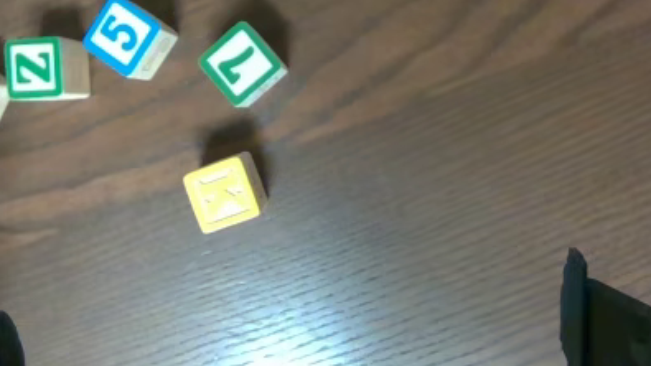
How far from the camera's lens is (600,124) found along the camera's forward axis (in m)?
0.28

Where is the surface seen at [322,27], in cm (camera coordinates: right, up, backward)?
(-0.2, 8.1, -27.3)

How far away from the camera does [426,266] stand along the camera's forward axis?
0.29 metres

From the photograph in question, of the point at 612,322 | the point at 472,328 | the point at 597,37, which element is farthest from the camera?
the point at 472,328

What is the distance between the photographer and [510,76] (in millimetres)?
275

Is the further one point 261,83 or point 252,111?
point 252,111

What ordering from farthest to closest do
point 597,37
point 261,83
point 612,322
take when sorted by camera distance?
point 597,37, point 261,83, point 612,322

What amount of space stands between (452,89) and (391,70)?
3.2 centimetres

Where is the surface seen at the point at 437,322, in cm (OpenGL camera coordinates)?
(5.8, -7.2, -29.2)

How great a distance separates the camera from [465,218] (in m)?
0.28

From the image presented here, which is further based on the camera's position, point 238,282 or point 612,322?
point 238,282

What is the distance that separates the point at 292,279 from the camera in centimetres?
29.1

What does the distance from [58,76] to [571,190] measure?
0.26m

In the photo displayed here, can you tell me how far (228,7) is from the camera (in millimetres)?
272

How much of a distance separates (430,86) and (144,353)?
8.43 inches

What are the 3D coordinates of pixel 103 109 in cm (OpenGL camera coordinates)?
(-12.2, 4.0, -28.0)

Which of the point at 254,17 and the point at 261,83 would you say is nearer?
the point at 261,83

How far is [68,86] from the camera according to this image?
0.833 feet

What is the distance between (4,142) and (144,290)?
0.12m

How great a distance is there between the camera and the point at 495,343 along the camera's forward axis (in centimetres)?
29.3

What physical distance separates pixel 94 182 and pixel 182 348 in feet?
0.34

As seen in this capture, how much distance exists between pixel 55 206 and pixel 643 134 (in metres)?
0.31

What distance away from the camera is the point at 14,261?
11.55 inches
